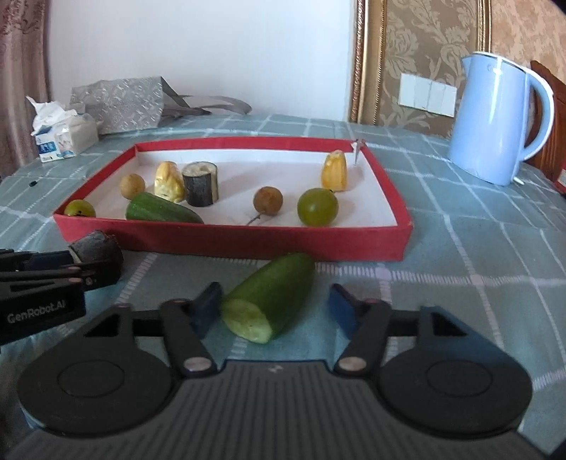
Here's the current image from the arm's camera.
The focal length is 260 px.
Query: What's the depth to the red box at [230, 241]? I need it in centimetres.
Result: 18.4 cm
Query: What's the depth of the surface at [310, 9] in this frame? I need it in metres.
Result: 0.561 m
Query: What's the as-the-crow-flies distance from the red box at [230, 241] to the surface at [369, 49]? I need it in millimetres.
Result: 627 mm
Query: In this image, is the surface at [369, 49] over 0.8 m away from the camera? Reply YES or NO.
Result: NO
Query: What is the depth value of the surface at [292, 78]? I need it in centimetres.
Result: 68.8 cm
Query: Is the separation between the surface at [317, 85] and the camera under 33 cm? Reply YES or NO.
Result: NO
